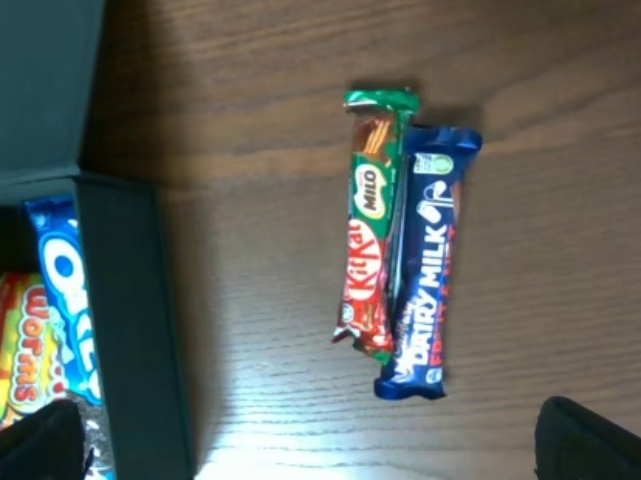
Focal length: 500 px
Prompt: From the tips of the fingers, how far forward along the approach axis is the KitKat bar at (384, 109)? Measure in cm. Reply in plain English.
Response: The axial distance from the jaws to the KitKat bar at (384, 109) is 19.2 cm.

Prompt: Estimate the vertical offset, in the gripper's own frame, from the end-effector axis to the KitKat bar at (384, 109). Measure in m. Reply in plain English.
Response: For the arm to point straight at the KitKat bar at (384, 109), its up/down shift in the gripper's frame is 0.032 m up.

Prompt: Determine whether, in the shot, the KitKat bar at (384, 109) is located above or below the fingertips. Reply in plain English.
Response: The KitKat bar at (384, 109) appears above the fingertips in the shot.

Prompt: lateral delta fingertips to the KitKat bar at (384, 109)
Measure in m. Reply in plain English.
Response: Compared with the fingertips, the KitKat bar at (384, 109) sits off to the side by 0.041 m to the right.

